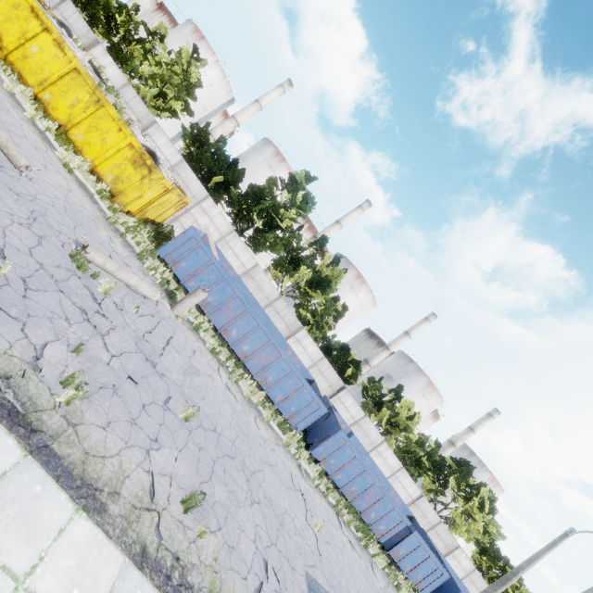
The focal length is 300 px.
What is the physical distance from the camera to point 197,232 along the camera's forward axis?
1575cm

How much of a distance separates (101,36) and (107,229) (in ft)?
93.0

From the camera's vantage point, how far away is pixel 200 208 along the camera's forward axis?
68.4ft

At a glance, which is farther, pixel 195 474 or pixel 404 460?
pixel 404 460

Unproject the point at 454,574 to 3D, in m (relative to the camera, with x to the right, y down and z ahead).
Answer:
(12.10, 21.32, 22.70)

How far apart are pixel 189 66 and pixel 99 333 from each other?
23.0 m

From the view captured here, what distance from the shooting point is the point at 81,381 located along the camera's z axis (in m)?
5.15

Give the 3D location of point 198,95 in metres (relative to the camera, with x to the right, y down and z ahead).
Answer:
(-16.34, -33.53, 49.56)

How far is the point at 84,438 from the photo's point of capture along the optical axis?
4.83 m

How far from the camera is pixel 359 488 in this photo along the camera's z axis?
1647 cm

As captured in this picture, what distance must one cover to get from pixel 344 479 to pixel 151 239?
653 inches

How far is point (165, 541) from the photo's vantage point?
4.84 m

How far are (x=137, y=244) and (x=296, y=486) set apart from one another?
12.0 meters

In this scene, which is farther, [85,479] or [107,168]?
[107,168]

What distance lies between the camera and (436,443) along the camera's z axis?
30.0m

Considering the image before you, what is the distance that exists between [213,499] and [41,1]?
24162mm

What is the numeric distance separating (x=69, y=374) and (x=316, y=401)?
1231 centimetres

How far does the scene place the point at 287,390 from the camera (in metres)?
15.5

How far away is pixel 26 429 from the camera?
4125mm

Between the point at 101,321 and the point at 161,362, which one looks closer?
the point at 101,321

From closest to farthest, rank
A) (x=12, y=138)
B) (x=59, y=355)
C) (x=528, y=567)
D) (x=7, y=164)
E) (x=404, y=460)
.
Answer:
(x=59, y=355) → (x=7, y=164) → (x=12, y=138) → (x=528, y=567) → (x=404, y=460)

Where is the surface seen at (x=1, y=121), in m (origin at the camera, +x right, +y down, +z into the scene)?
(-9.06, -5.36, 9.10)

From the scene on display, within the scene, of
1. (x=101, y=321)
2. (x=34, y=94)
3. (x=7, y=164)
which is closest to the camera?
(x=101, y=321)
